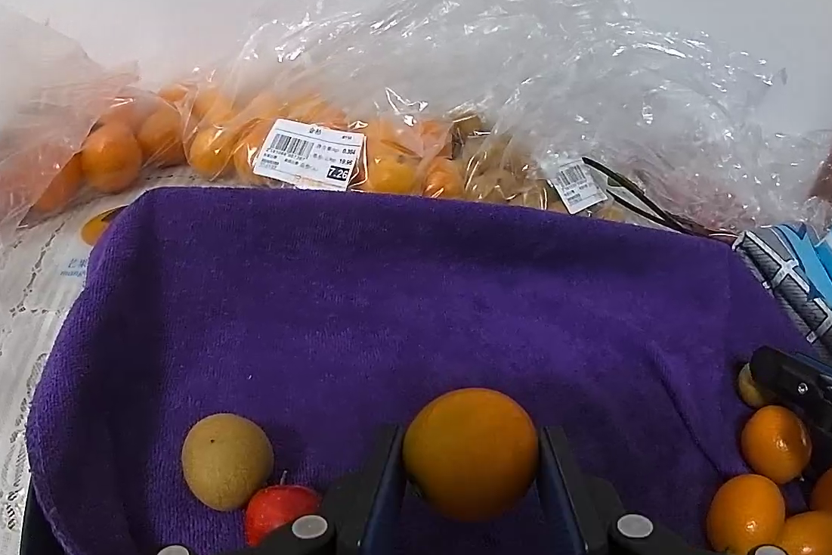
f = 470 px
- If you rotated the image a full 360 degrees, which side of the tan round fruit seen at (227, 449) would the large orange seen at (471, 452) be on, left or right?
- Right
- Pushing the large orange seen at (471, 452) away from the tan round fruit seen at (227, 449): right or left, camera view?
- Right
